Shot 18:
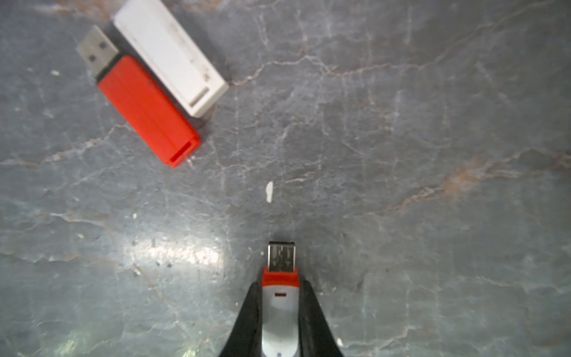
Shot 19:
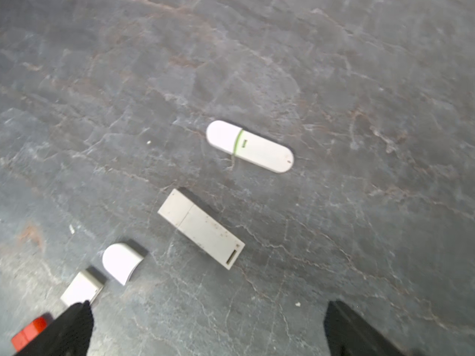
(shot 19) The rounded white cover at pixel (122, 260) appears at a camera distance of 152 mm.
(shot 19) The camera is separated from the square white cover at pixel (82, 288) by 149 mm.
